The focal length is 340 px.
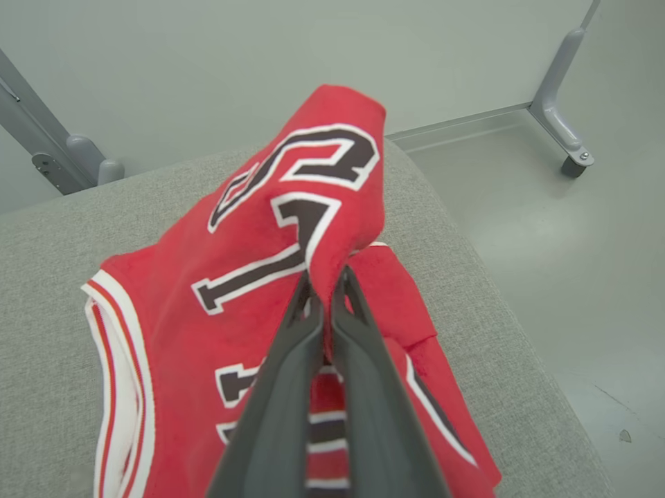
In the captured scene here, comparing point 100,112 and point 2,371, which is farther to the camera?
point 100,112

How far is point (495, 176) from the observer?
0.826 metres

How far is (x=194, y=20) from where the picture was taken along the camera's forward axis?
474mm

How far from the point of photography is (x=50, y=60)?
449 mm

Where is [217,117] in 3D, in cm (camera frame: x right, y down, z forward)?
(-21.1, -24.1, 61.5)

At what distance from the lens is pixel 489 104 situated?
817mm

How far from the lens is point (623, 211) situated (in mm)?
710

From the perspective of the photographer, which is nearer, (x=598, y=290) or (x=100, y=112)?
(x=100, y=112)

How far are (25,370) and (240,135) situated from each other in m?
0.539

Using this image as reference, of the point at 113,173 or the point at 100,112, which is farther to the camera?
the point at 113,173

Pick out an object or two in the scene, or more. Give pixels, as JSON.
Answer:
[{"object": "red jersey", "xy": [259, 228]}]

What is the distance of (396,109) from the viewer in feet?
2.409

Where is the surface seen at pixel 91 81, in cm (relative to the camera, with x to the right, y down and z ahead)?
(-36.8, -25.6, 49.1)

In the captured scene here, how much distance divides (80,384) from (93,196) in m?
0.178

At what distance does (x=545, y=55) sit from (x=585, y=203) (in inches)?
12.78

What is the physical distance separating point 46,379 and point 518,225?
0.778m

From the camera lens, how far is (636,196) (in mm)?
726

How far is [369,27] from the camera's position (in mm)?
568
